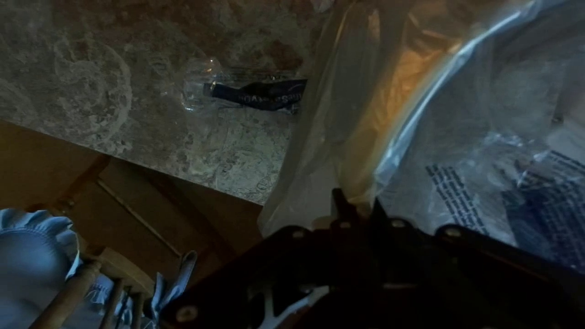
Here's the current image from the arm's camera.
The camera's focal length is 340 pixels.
(1) what depth is the surface at (71,46) at
Answer in a sentence.
Solution: The depth of the surface at (71,46) is 0.366 m.
(2) Of the two, the surface at (146,278) and the surface at (31,86), which one is farther back? Answer in a sentence.
Solution: Between the surface at (146,278) and the surface at (31,86), the one lying at greater depth is the surface at (146,278).
(3) What's the length of the vector from the surface at (109,144) to the surface at (31,86)? Answer in a sentence.
Solution: As the crow flies, the surface at (109,144) to the surface at (31,86) is 0.102 m.
(4) At what distance from the camera does the surface at (48,185) appear? Answer in a sentence.
Solution: The estimated depth of the surface at (48,185) from the camera is 1.007 m.
(5) In this picture, how far from the camera is the surface at (109,144)? Answer in a sentence.
Solution: Seen from the camera, the surface at (109,144) lies at a depth of 0.400 m.
(6) Does the gap between the lens and the surface at (215,199) exceed 0.5 m? Write 1 for yes and 0 for no.
Solution: 1
(7) depth of the surface at (114,43)
Answer in a sentence.
Solution: Seen from the camera, the surface at (114,43) lies at a depth of 0.366 m.
